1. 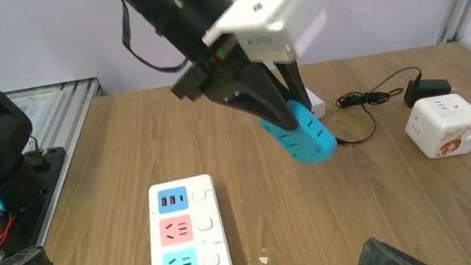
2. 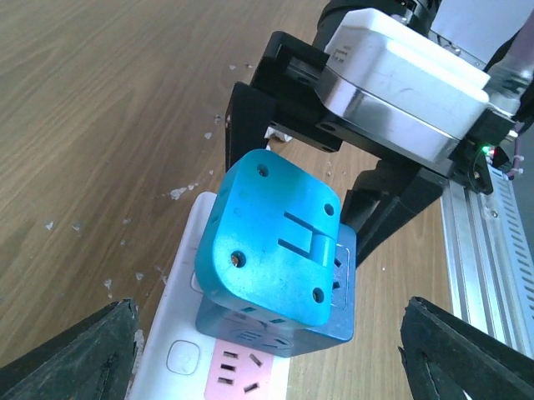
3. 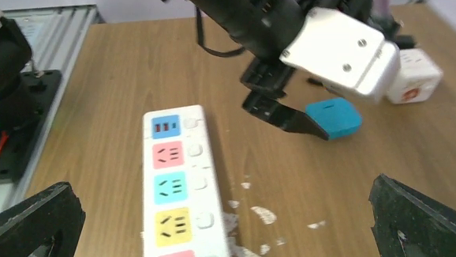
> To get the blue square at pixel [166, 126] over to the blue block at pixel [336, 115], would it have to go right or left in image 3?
Right.
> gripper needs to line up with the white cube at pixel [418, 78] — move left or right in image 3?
Right.
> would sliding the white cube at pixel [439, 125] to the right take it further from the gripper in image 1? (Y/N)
Y.
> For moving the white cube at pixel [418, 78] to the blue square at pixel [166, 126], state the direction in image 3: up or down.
Down.
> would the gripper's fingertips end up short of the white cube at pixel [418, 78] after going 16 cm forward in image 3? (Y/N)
Y.
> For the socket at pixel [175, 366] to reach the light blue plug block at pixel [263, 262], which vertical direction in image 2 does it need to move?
Up.
